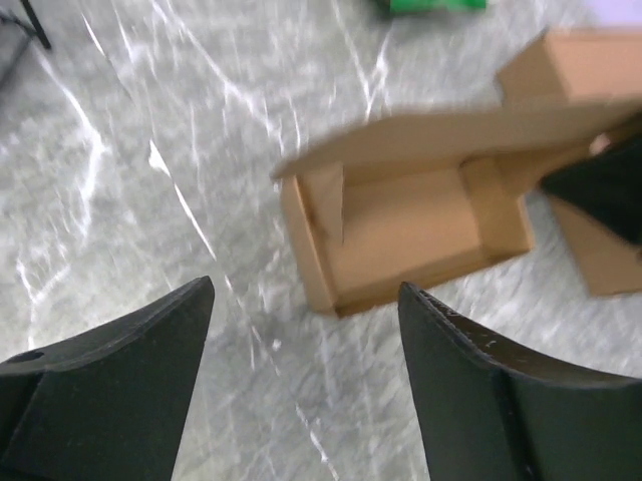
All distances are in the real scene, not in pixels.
- the spot at pixel 238,327 to the spot at pixel 398,29 straight line: 337 mm
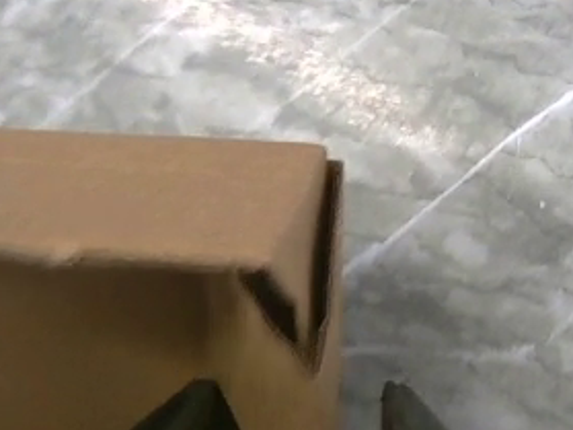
- the spot at pixel 19,184 to the spot at pixel 173,317 straight line: 53 mm
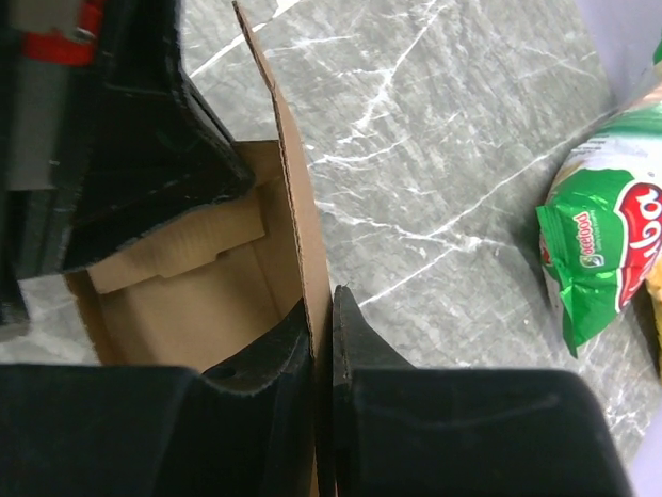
- the spot at pixel 632,478 to the spot at pixel 510,450 straight line: 622 mm
